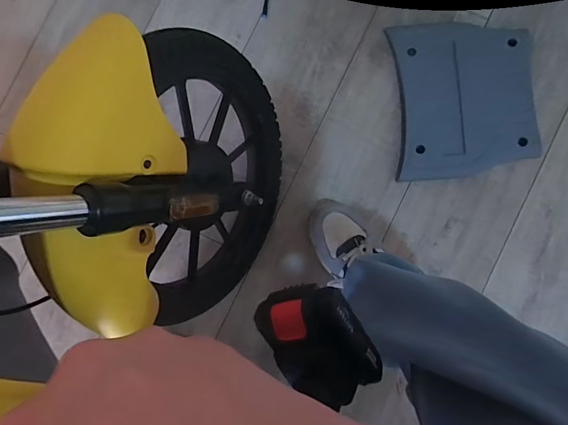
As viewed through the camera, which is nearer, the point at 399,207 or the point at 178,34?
the point at 178,34

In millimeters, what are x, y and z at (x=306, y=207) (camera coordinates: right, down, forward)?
(42, -10, 700)

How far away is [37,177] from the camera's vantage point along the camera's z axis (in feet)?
1.06

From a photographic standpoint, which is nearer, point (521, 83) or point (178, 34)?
point (178, 34)

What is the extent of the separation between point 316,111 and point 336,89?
0.187 ft

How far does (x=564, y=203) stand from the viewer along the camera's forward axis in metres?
0.65

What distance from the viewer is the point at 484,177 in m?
0.67

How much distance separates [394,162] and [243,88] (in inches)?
12.47

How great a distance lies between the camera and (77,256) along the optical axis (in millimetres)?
349

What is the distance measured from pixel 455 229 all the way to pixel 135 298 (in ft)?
1.82

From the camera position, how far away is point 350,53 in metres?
0.71

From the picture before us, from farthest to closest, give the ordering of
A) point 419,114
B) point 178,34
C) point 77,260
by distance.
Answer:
point 419,114 → point 178,34 → point 77,260

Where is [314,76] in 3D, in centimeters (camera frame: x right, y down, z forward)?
(5.8, -26.2, 71.3)

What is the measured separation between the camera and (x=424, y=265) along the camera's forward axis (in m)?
0.68

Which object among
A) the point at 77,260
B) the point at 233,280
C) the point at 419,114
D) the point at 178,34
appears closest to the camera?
the point at 77,260

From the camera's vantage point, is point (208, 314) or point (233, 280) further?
point (208, 314)

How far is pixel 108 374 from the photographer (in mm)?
114

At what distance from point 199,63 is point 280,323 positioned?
337 mm

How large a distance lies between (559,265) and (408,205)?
282mm

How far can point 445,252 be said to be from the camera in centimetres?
67.8

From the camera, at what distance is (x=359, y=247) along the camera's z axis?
615mm

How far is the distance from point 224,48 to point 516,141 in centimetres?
52.3

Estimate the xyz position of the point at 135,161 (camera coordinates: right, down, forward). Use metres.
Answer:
(-0.143, -0.050, 0.358)
